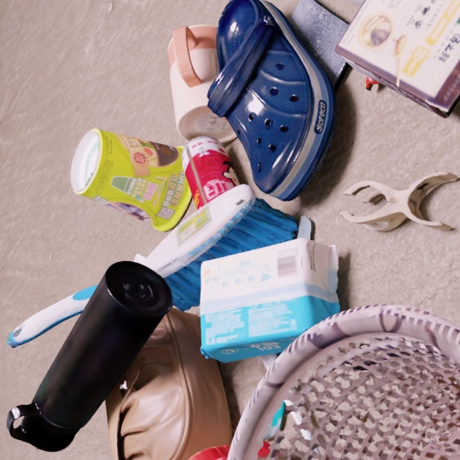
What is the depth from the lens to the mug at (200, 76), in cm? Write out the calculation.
Edges: (202, 24), (224, 143)
Actual span across the view: about 13.4 cm
Span in pixels = sqrt((224 - 202)^2 + (143 - 24)^2) = 121 px
Focal length: about 760 px
Depth = focal length * actual span / span in pixels = 760 * 13.4 / 121 = 84.2 cm
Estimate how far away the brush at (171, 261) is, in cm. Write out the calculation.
Edges: (11, 347), (254, 192)
Actual span across the view: about 29.2 cm
Span in pixels = sqrt((254 - 11)^2 + (347 - 192)^2) = 288 px
Depth = focal length * actual span / span in pixels = 760 * 29.2 / 288 = 77.1 cm
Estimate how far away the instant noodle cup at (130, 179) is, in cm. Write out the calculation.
Edges: (76, 147), (191, 199)
Actual span across the view: about 15.3 cm
Span in pixels = sqrt((191 - 76)^2 + (199 - 147)^2) = 126 px
Depth = focal length * actual span / span in pixels = 760 * 15.3 / 126 = 92.3 cm
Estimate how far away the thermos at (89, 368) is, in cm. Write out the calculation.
Edges: (151, 271), (32, 445)
Actual span across the view: about 21.0 cm
Span in pixels = sqrt((151 - 32)^2 + (445 - 271)^2) = 211 px
Depth = focal length * actual span / span in pixels = 760 * 21.0 / 211 = 75.6 cm
